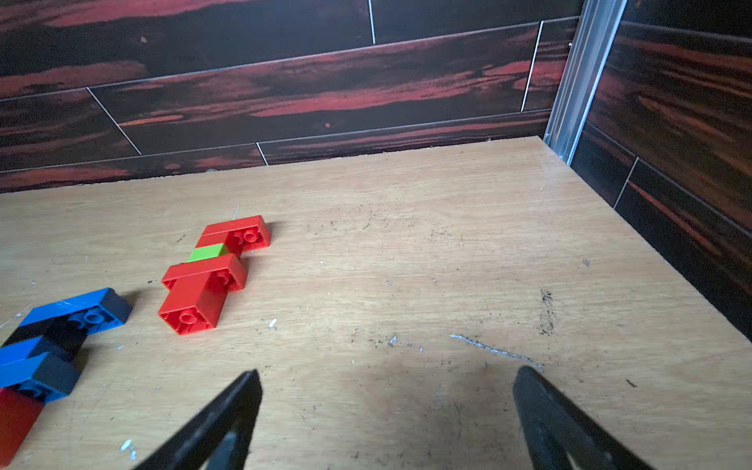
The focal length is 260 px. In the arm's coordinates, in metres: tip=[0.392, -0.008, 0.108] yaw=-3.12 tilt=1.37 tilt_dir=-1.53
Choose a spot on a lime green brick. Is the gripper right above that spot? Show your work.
Lime green brick: pixel (215, 250)
Where the gripper would land: (399, 463)
Offset right in the image ≈ -0.177 m
Offset up in the image ≈ 0.155 m
Image right, in the arm's axes = (cos(yaw), sin(yaw)) = (cos(-3.12), sin(-3.12)) = (-1.000, -0.022)
Image up, in the arm's axes = (-sin(yaw), cos(yaw)) = (0.022, -1.000)
Move = offset right × image right + offset up × image up = -0.177 × (-1.000, -0.022) + 0.155 × (0.022, -1.000) = (0.180, -0.151) m
Target = tip + move = (0.392, -0.008) + (0.180, -0.151) = (0.572, -0.159) m
Length of the move = √(0.180² + (-0.151)²) = 0.235 m
Lined up (within 0.02 m)? 0.235 ≥ 0.02, so no
